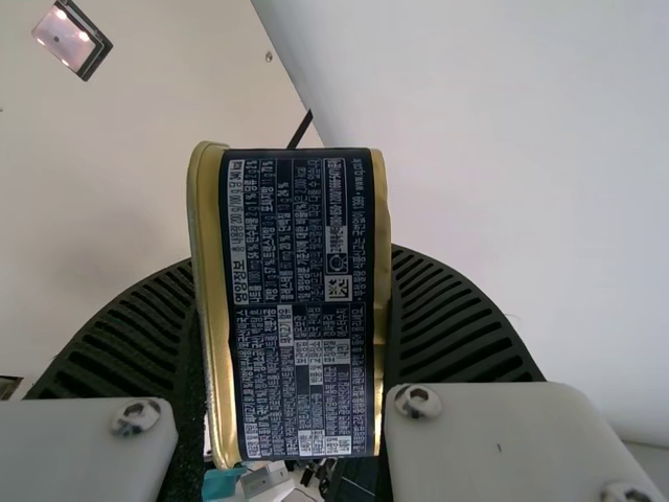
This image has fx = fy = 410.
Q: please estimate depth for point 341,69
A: Point 341,69 sits about 27.5 inches away.
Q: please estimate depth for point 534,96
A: Point 534,96 sits about 22.0 inches away.
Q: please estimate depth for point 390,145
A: Point 390,145 sits about 30.9 inches away.
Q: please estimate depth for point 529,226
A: Point 529,226 sits about 30.6 inches away.
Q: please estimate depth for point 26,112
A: Point 26,112 sits about 15.3 inches away.
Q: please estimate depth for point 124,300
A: Point 124,300 sits about 3.9 inches away.
